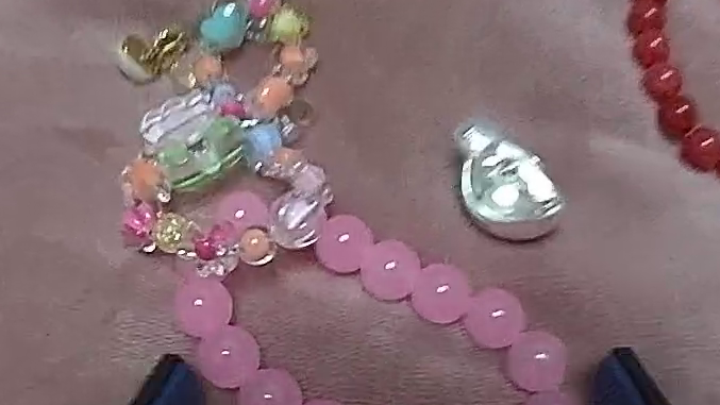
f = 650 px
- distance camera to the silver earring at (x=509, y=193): 13 centimetres
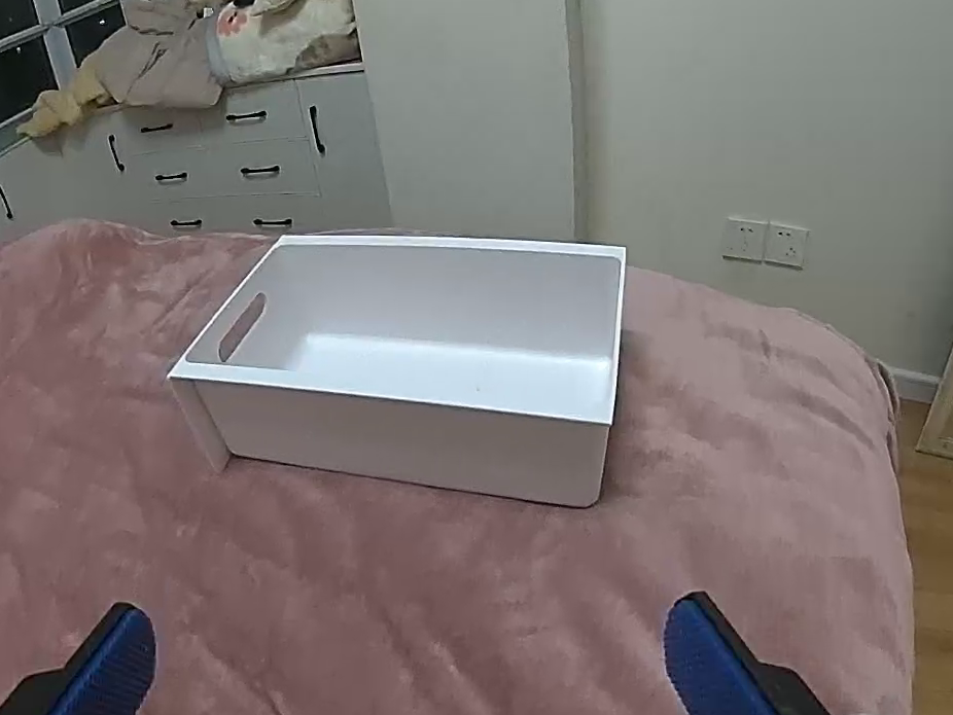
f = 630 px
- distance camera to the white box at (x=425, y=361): 53 centimetres
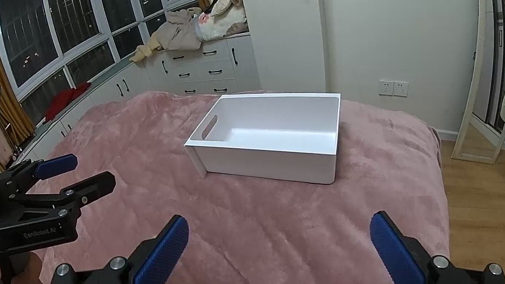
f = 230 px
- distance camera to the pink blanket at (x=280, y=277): 29 centimetres
